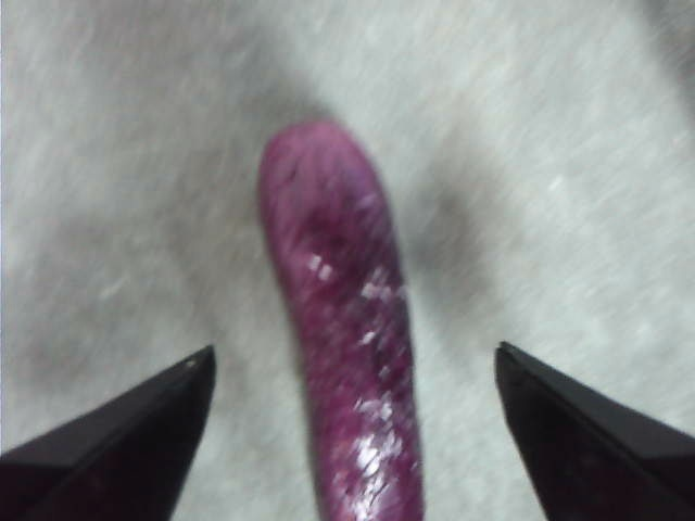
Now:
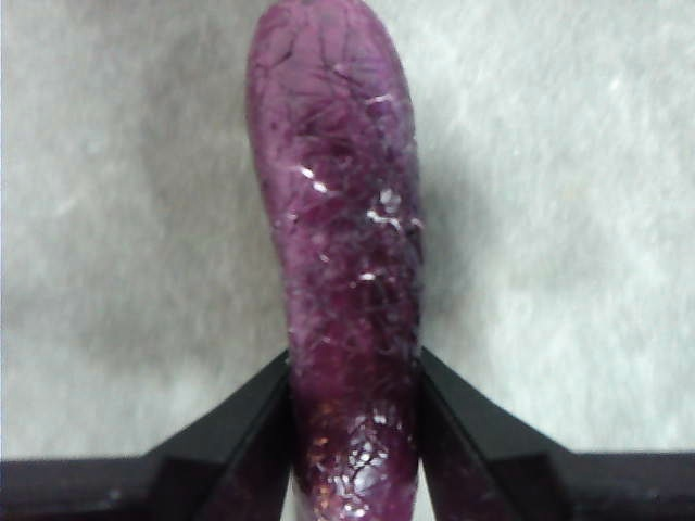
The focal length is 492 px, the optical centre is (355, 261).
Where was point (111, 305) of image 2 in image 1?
[146, 373]
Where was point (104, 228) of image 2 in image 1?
[143, 307]
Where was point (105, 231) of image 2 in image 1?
[144, 310]
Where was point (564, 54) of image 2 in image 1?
[512, 162]
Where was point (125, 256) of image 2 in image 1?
[159, 331]
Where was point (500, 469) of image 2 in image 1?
on the gripper
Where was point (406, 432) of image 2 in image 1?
moved
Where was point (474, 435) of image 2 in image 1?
on the gripper
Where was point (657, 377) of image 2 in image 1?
hidden
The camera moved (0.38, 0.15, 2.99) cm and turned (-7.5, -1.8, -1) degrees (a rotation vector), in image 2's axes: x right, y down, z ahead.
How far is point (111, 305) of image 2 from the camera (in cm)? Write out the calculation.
Same point in image 1: (146, 373)
Lens distortion: small
Corrected for the turn = (146, 373) rotated by (7.5, 1.8, 1) degrees = (167, 302)
Disparity in x = 167 - 111 = 56 px
Pixels from centre = 167 - 355 = -188 px
Depth = (focal length · move right - pixels from centre · move ahead) / disparity = (492 · 0.38 - (-188) · 2.99) / 56 = (186.96 - (-562.12)) / 56 = 749.08 / 56 = 13.4 cm
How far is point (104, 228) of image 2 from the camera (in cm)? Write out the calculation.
Same point in image 1: (143, 307)
Lens distortion: small
Corrected for the turn = (143, 307) rotated by (7.5, 1.8, 1) degrees = (162, 239)
Disparity in x = 162 - 104 = 58 px
Pixels from centre = 162 - 355 = -193 px
Depth = (focal length · move right - pixels from centre · move ahead) / disparity = (492 · 0.38 - (-193) · 2.99) / 58 = (186.96 - (-577.07)) / 58 = 764.03 / 58 = 13.2 cm
